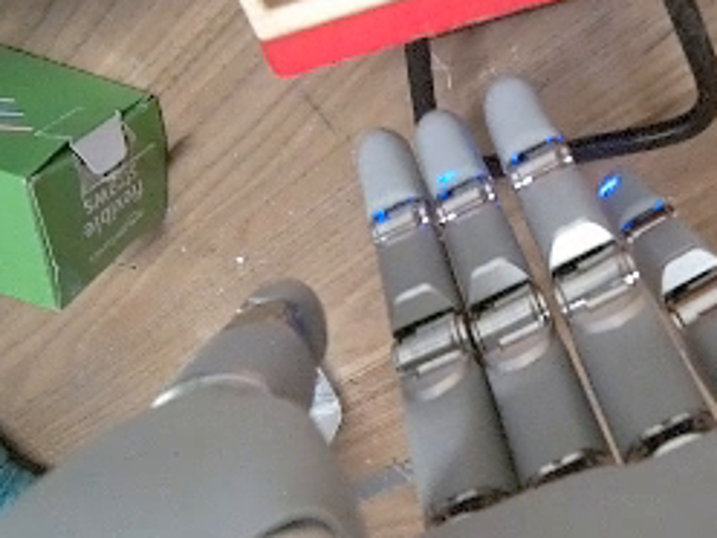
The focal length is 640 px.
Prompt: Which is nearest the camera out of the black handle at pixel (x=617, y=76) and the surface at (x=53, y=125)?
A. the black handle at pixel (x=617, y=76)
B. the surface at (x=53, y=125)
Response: A.

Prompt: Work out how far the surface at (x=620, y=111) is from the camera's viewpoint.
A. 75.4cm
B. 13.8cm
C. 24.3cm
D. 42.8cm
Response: C.

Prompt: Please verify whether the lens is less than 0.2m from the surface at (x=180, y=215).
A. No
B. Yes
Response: A.

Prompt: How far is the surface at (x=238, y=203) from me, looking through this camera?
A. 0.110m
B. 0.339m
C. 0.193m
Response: B.

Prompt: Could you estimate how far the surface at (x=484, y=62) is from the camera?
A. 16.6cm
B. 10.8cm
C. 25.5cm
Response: C.

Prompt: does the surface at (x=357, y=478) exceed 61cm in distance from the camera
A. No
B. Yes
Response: A.

